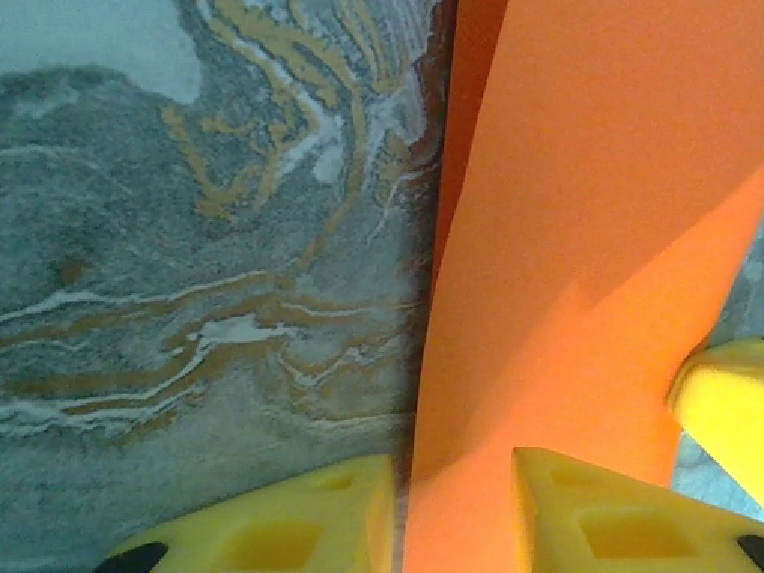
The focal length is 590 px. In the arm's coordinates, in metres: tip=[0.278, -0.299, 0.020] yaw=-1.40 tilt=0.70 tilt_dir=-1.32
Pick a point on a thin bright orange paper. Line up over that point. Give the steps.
Thin bright orange paper: pixel (670, 27)
Where the gripper would land: (428, 464)
Gap right in the image: about 0.046 m
Gap up in the image: about 0.066 m
Image right, in the arm's axes = (cos(yaw), sin(yaw)) = (cos(-1.40), sin(-1.40)) = (0.170, -0.985)
Image up, in the arm's axes = (-sin(yaw), cos(yaw)) = (0.985, 0.170)
Move = gap right * image right + gap up * image up = 0.046 * (0.170, -0.985) + 0.066 * (0.985, 0.170) = (0.073, -0.034) m
Target = tip + move = (0.278, -0.299) + (0.073, -0.034) = (0.351, -0.333) m
Length of the move = sqrt(0.073^2 + (-0.034)^2) = 0.081 m
Lined up before moving (within 0.02 m)? 0.081 >= 0.02, so no
